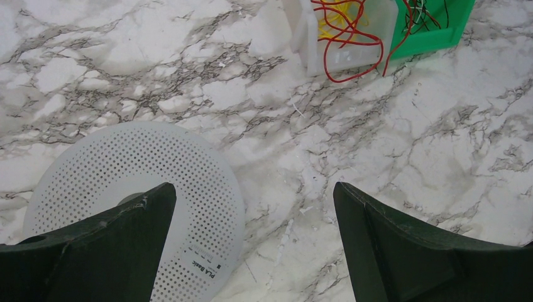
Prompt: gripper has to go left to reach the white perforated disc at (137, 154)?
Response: yes

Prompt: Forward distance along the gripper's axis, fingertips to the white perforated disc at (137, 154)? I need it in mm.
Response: 92 millimeters

